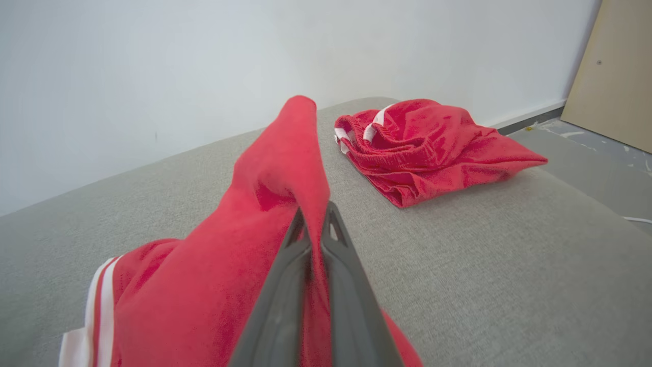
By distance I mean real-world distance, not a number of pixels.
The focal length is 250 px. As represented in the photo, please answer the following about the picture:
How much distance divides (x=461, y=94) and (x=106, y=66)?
0.86 m

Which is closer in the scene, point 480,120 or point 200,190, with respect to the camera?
point 200,190

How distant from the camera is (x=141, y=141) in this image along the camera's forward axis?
1.801 ft

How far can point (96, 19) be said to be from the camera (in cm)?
42.3

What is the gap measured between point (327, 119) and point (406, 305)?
32.6cm

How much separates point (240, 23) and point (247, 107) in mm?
163

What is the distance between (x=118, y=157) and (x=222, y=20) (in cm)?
37.3

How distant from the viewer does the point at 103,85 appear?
1.565 ft

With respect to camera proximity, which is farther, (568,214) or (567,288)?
(568,214)

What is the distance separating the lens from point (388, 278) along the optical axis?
7.15 inches

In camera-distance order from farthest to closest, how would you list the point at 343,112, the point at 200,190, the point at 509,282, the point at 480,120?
the point at 480,120 > the point at 343,112 > the point at 200,190 > the point at 509,282

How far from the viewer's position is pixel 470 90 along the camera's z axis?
0.72m

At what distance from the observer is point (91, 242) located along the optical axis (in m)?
0.25

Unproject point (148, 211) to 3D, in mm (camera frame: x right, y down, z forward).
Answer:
(-201, 9, 278)

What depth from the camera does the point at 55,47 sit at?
1.387ft

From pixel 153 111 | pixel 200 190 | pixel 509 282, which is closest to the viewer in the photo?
pixel 509 282

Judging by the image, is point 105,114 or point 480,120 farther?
point 480,120

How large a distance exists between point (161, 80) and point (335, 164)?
457 millimetres

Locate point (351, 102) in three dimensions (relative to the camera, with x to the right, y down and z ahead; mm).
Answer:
(47, -197, 490)

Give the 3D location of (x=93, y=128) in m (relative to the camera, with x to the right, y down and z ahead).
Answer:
(-0.493, -0.158, 0.508)

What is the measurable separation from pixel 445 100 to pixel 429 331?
72.9 centimetres

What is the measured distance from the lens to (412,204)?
22.9 cm

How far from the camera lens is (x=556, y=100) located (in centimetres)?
84.8
